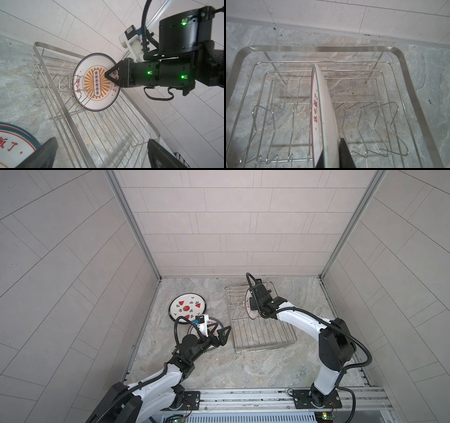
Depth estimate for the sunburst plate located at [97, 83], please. The sunburst plate located at [97, 83] sits about 33.2 cm away.
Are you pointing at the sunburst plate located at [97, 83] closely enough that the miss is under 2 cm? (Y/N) N
